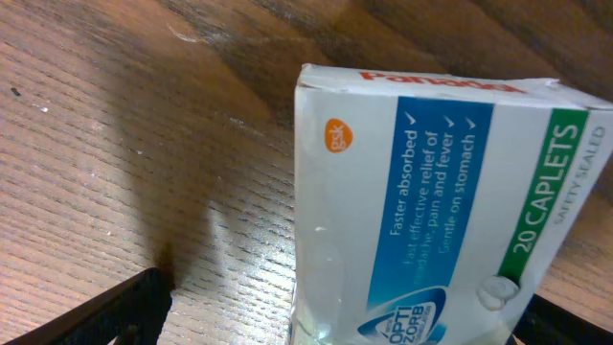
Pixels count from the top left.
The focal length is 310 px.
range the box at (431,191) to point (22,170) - 103 millimetres
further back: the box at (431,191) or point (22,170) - point (22,170)
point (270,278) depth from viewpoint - 97 millimetres
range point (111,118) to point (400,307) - 80 millimetres
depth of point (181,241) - 92 millimetres
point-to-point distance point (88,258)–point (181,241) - 31 millimetres
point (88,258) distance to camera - 95 millimetres
